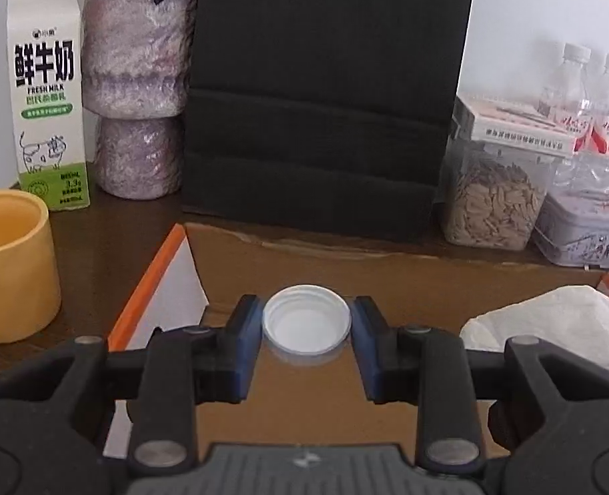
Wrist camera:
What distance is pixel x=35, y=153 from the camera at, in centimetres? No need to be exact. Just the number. 42
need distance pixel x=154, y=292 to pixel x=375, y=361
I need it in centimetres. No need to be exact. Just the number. 20
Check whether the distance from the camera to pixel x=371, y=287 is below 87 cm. Yes
